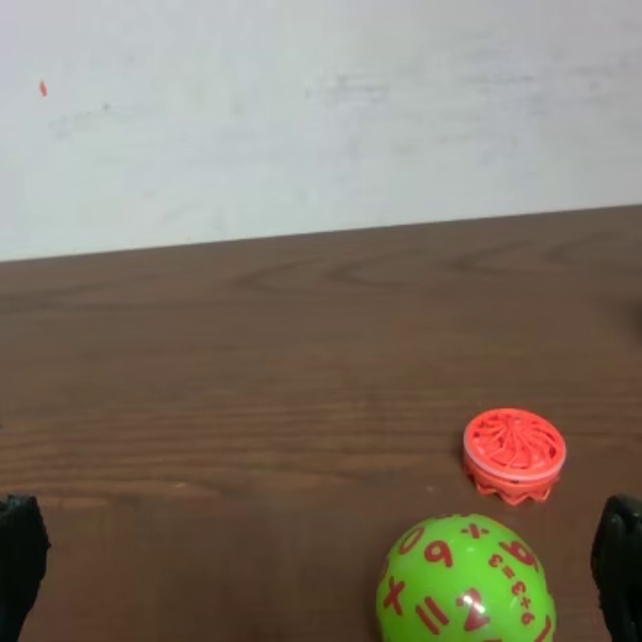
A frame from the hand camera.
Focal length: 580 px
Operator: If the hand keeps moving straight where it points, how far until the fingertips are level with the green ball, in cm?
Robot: roughly 6.6 cm
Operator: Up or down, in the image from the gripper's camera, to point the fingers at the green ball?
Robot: down
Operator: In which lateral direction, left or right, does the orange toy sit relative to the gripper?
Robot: right
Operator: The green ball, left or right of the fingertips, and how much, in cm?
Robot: 5.2 cm right
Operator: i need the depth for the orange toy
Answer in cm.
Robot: roughly 30.5 cm
